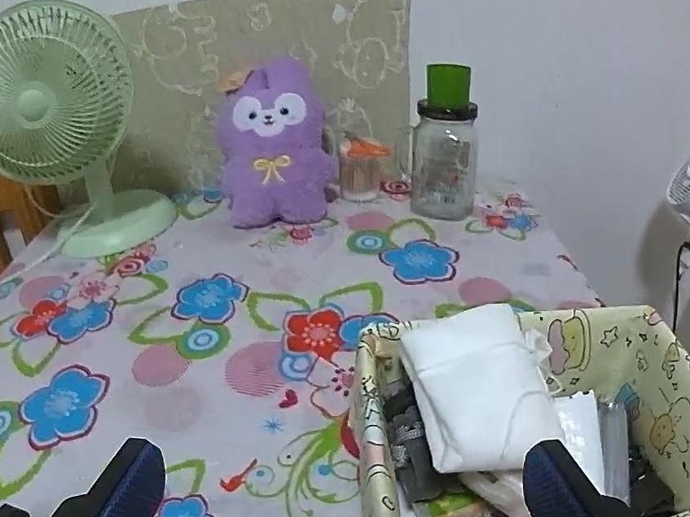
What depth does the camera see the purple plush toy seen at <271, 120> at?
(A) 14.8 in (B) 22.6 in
B
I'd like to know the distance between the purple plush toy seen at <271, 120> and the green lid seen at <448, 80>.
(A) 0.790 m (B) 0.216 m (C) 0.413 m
B
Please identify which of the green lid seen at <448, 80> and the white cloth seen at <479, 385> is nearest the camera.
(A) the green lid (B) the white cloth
B
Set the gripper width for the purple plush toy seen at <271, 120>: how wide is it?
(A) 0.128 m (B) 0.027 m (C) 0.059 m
A
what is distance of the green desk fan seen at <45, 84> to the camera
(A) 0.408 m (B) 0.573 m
A
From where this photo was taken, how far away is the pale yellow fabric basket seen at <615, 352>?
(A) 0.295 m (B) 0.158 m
A
